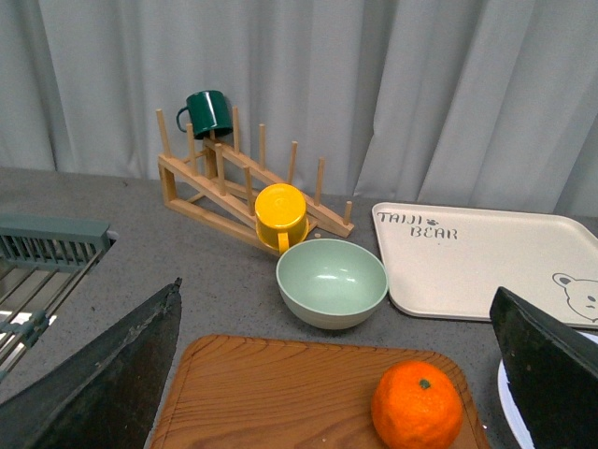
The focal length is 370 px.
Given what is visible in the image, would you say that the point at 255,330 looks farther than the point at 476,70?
No

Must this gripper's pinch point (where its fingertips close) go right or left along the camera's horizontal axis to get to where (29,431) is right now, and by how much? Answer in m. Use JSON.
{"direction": "left", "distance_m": 0.051}

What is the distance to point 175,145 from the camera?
713 millimetres

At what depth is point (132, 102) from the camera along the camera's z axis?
0.685 meters

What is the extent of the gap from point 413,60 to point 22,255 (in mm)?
716

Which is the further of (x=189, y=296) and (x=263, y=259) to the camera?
(x=263, y=259)

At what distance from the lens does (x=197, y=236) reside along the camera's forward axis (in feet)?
1.977

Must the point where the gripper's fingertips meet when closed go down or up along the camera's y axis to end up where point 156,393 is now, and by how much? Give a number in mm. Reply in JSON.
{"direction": "down", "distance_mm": 20}

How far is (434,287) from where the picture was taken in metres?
0.529

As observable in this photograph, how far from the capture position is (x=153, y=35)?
61.0 cm

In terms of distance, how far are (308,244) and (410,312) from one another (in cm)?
15.7

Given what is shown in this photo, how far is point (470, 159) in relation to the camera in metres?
0.676

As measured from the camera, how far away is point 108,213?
0.646 metres

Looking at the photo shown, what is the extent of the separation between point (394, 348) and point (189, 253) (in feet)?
1.067

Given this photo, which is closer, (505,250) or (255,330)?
(255,330)

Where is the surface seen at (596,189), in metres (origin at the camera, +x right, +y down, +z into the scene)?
(0.581, -0.080, 0.720)

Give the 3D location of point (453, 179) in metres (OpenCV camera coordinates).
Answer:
(0.293, -0.097, 0.701)

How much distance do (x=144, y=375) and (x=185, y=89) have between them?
660 mm

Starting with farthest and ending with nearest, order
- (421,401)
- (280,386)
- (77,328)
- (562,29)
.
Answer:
(562,29) > (77,328) > (280,386) > (421,401)

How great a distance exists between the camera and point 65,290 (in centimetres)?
53.6

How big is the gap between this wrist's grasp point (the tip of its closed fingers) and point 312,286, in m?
0.400

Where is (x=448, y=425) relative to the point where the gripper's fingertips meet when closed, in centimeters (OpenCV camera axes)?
(10.9, 13.6, 19.1)

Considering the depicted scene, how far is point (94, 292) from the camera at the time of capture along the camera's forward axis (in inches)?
19.19

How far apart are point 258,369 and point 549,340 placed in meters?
0.350

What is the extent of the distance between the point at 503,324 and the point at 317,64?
0.587 meters

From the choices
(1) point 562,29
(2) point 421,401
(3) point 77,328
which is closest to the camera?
(2) point 421,401

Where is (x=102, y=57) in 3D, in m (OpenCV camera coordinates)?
(-0.333, -0.293, 0.628)
